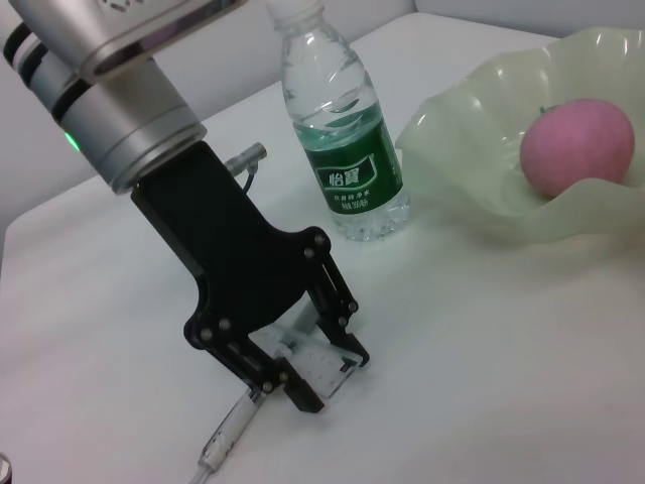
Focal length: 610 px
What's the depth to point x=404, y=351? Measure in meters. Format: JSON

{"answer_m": 0.347}

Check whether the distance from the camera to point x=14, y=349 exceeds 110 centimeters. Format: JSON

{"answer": false}

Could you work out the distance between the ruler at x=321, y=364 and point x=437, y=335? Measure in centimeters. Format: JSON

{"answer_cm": 6.9}

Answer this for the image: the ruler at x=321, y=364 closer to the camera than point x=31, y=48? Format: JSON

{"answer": false}

